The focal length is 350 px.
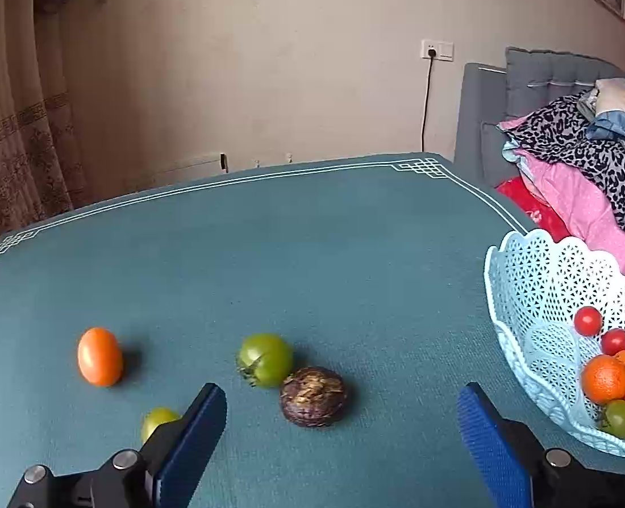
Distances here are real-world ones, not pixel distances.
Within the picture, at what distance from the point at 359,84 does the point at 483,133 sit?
61.6 centimetres

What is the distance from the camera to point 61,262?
1.099 feet

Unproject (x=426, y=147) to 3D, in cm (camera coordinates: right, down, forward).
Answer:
(55.0, -53.9, 161.6)

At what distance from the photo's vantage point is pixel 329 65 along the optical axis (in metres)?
1.287

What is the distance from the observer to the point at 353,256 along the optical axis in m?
0.329

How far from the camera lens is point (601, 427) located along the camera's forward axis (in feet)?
0.474

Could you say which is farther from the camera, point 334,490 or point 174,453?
point 334,490

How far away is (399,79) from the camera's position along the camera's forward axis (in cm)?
139.3

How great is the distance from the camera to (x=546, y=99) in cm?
130.8

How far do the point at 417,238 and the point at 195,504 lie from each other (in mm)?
309

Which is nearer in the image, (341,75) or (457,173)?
(457,173)

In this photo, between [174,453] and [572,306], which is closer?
[174,453]

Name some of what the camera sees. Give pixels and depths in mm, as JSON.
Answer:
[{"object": "cloth table cover", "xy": [342, 265], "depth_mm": 318}, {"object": "brown fruit", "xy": [312, 396], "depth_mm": 184}, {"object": "basket", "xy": [541, 288], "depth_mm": 255}]

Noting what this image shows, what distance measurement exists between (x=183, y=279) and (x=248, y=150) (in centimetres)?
118.7

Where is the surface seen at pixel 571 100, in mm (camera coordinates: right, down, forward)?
(1170, -766, 1184)

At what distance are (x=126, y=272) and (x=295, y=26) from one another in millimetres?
1246

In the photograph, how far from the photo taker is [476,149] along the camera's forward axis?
1.492m

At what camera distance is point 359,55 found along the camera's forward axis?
1.291 metres
